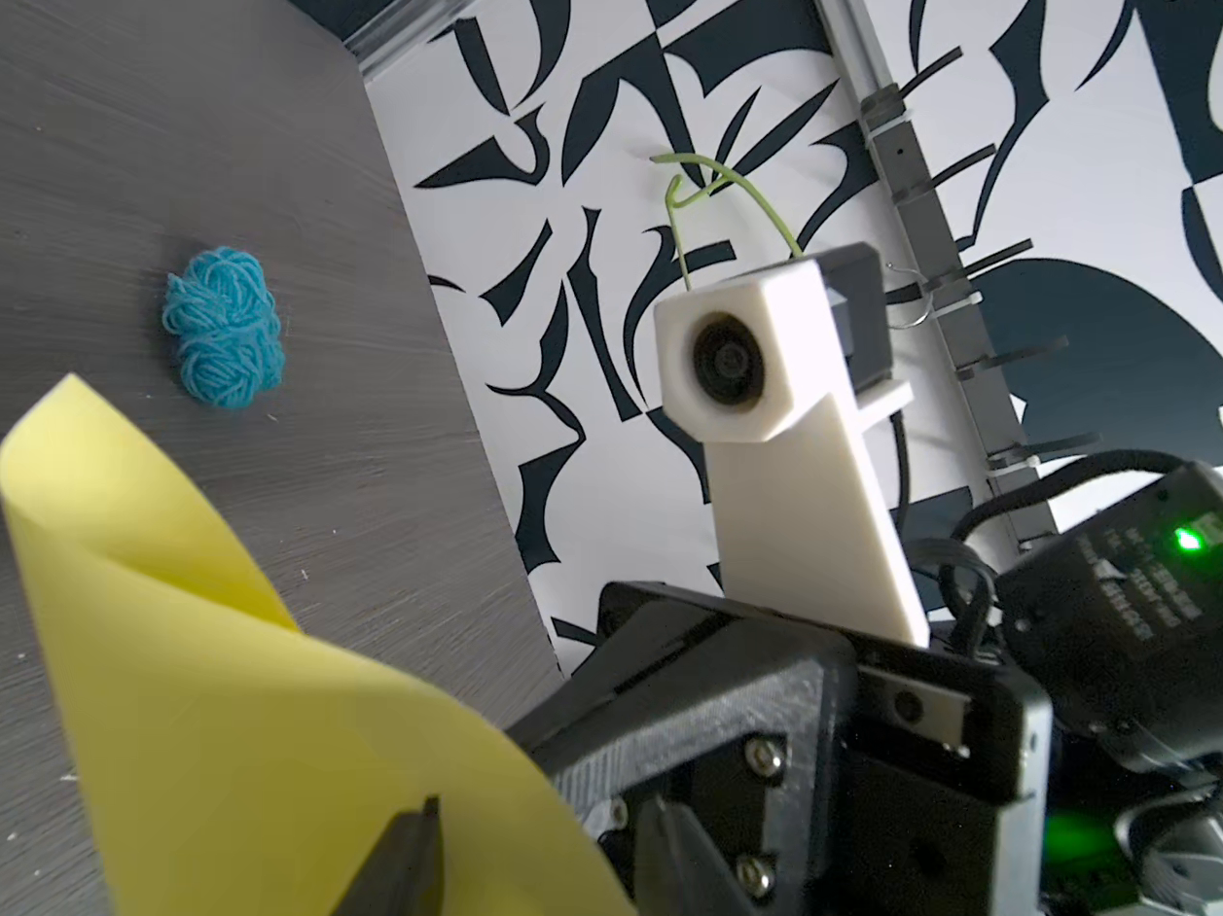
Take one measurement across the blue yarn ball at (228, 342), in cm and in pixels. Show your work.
Actual size: about 8.8 cm
Opposite edges: (200, 255), (248, 404)
Apparent size = sqrt((248 - 200)^2 + (404 - 255)^2) = 157 px
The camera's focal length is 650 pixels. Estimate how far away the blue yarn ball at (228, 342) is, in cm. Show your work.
Distance from the camera = focal length * actual size / apparent size = 650 * 8.8 / 157 = 36.4 cm
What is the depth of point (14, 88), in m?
0.339
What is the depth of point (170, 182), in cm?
41.7
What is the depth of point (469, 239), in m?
0.752
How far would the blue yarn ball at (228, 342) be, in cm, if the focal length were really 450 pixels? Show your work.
Distance from the camera = focal length * actual size / apparent size = 450 * 8.8 / 157 = 25.2 cm
